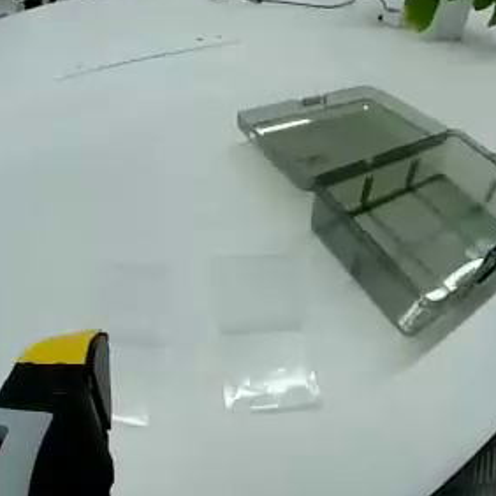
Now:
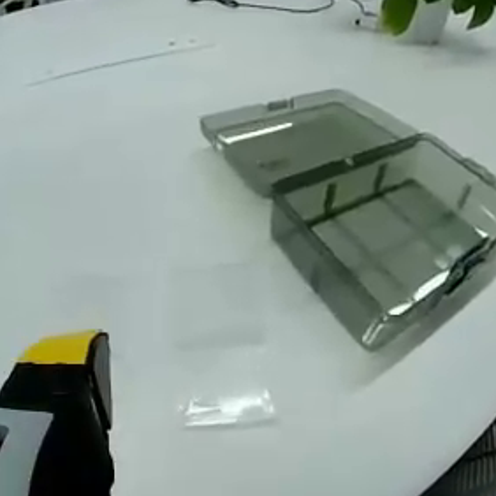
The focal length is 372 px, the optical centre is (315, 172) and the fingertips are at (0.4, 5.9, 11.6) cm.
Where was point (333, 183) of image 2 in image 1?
[370, 177]
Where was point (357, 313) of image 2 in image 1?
[398, 300]
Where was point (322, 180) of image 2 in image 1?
[360, 174]
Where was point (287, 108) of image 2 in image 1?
[320, 104]
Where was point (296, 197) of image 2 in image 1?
[337, 190]
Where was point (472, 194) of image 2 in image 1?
out of view
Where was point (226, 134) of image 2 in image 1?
[261, 128]
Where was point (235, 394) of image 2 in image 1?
[278, 379]
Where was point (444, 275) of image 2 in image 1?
[474, 264]
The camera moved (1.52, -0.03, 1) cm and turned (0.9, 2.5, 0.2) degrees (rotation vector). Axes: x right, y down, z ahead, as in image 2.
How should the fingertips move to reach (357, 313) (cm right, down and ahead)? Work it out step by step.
In image 1: (398, 300)
Lens distortion: too large to triangulate
Depth ~ 18.8 cm
Right of the camera ~ 2.3 cm
Down from the camera ~ 7.6 cm
From the fingertips = (right, down, depth) - fingertips = (2.3, 7.6, 18.8) - (0.4, 5.9, 11.6) = (1.9, 1.7, 7.2) cm
Would the fingertips close on that exact spot? no
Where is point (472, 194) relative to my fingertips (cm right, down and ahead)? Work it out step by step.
In image 1: out of view, so can't triangulate
Depth ~ 28.5 cm
Right of the camera ~ 12.8 cm
Down from the camera ~ 1.8 cm
From the fingertips = (right, down, depth) - fingertips = (12.8, 1.8, 28.5) - (0.4, 5.9, 11.6) = (12.4, -4.1, 16.9) cm
Would the fingertips close on that exact spot? no
